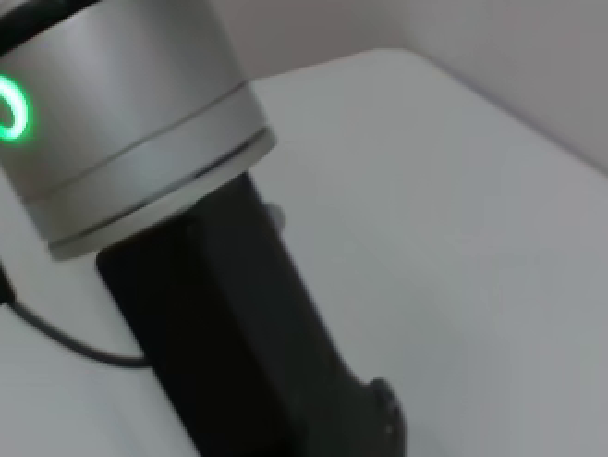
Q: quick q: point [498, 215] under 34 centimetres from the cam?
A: No
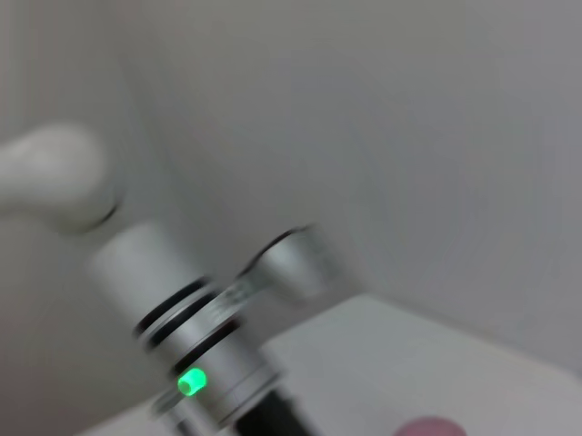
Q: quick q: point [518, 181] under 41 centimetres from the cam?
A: No
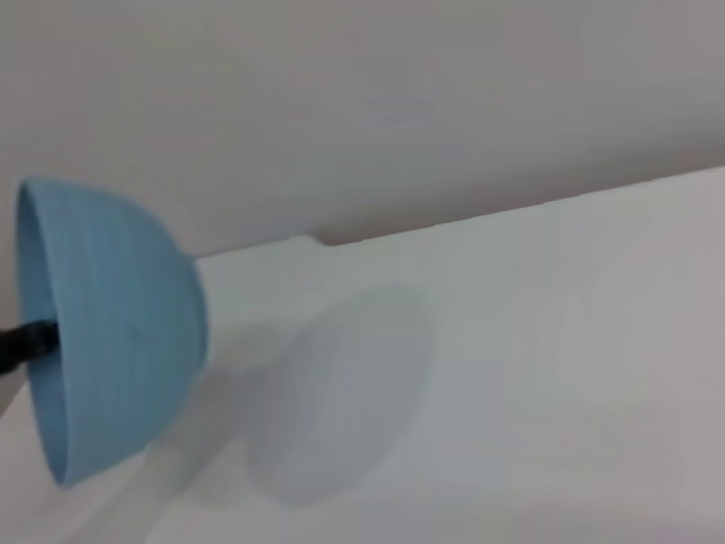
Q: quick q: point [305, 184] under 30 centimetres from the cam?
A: No
